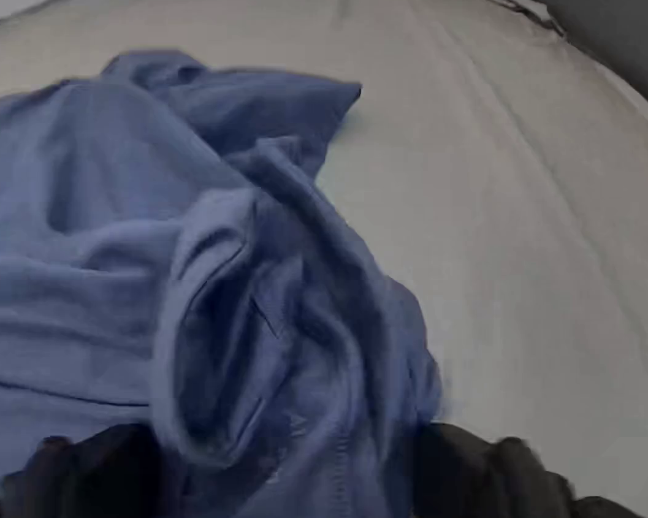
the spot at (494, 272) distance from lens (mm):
144
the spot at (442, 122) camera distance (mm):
211
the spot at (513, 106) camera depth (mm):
243
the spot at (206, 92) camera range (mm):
174
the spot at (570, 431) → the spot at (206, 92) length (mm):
237
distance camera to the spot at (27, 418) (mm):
87
